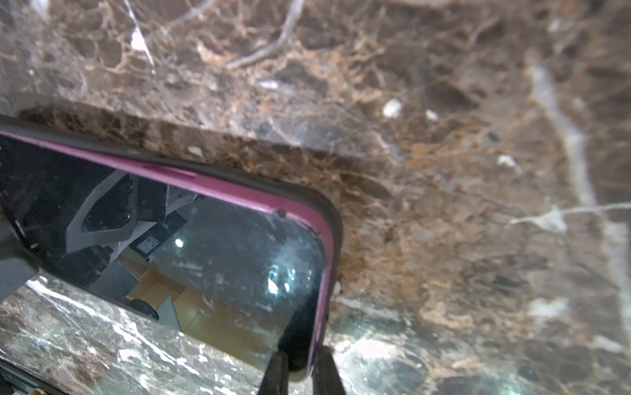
Tell me how far into the scene the dark grey phone case located at [329, 213] sits, measured from the camera. Tell me briefly.
Answer: 7.7 centimeters or so.
The spot at [321, 120] or the spot at [69, 215], which one's closer? Tell me briefly.
Answer: Looks like the spot at [321, 120].
Give me the range from the camera to the spot at [508, 182]. Tell me briefly.
Answer: 6.7 centimeters from the camera.
In this photo, does the spot at [241, 5] lie less than 16 centimeters from the point the shot was taken from? True or false?
Answer: true
